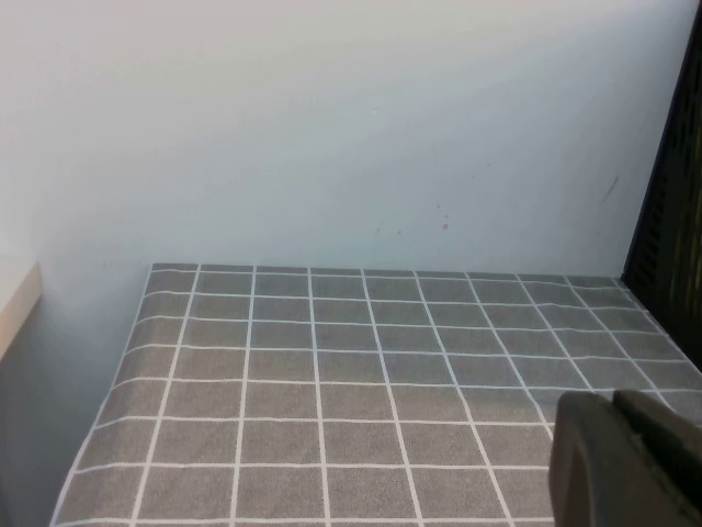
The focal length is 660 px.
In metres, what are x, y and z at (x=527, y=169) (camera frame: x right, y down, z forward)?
(0.152, -0.087, 0.561)

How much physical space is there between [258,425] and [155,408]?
0.204 ft

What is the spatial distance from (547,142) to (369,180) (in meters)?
0.151

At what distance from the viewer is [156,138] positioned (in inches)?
19.96

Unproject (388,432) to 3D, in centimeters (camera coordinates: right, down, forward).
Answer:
(2.5, 9.5, 39.6)

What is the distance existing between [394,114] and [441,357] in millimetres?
194

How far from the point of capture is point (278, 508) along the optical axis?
0.337 m

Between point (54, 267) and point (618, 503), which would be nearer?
point (618, 503)

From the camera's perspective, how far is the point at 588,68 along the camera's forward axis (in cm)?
52.4

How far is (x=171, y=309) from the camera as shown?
495 millimetres

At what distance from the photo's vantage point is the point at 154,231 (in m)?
0.543

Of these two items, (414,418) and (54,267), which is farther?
(54,267)

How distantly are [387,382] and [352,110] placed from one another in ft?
0.704

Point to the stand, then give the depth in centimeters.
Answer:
[671, 230], 54.0 centimeters

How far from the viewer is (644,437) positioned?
0.305 feet

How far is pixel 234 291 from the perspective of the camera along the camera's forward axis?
0.528 m

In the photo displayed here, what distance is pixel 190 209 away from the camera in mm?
538

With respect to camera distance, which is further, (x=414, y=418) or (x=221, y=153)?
(x=221, y=153)
